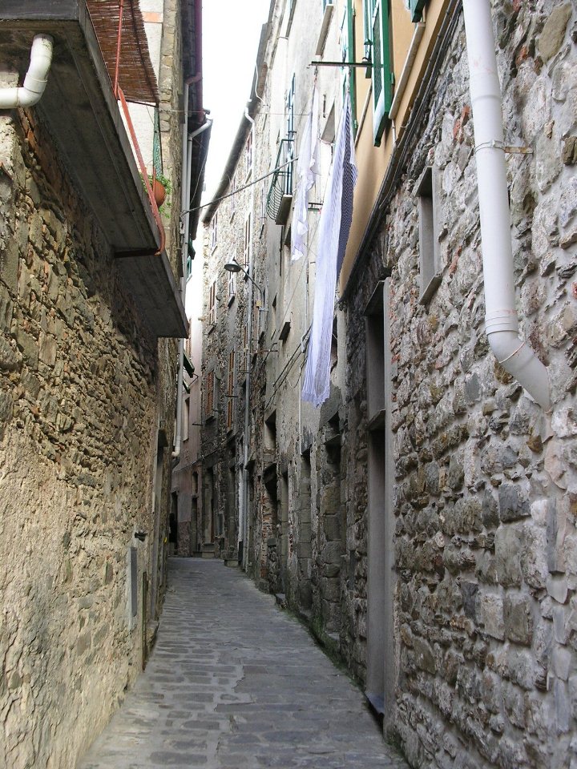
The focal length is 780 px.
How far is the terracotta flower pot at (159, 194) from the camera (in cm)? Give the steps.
Edges: (154, 178), (160, 206)
Actual span ~ 25.8 cm
Span in pixels = sqrt((160 - 154)**2 + (206 - 178)**2) = 29 px
Depth = focal length * actual span / span in pixels = 780 * 25.8 / 29 = 693.9 cm
